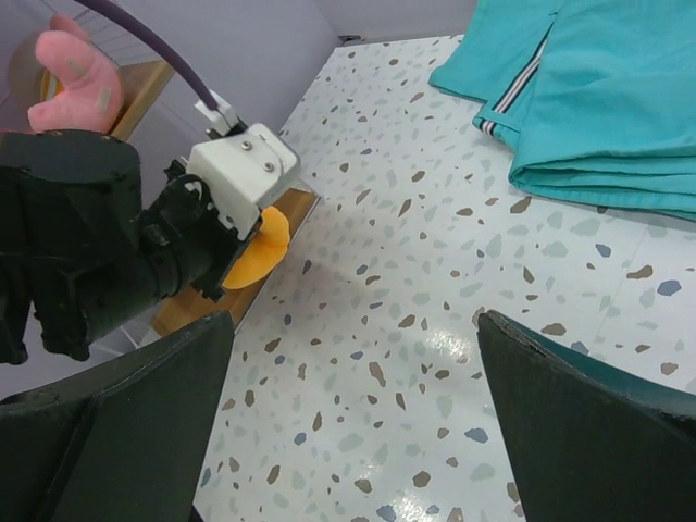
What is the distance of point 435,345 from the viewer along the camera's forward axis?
16.09 inches

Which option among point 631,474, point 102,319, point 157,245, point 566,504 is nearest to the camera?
point 631,474

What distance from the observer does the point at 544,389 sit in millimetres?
97

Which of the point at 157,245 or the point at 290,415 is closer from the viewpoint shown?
the point at 157,245

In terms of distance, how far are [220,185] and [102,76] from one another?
0.232 metres

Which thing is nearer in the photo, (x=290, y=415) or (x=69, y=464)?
(x=69, y=464)

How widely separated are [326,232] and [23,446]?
20.31 inches

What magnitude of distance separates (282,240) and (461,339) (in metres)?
0.202

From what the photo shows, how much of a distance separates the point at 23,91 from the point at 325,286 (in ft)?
1.221

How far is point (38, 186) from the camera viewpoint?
0.636ft

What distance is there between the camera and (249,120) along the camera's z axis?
74.0cm

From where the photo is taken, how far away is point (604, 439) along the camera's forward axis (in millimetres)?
73

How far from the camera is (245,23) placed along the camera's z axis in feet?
2.278

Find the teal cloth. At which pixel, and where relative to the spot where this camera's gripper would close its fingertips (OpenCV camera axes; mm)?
(609, 98), offset (223, -166, 222)

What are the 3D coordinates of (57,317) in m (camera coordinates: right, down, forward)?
(-0.171, 0.028, 0.241)

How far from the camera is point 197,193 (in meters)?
0.301

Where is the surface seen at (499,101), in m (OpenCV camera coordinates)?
(0.156, -0.181, 0.464)

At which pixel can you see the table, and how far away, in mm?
(435, 326), 418 mm

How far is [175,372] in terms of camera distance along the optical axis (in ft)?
0.341
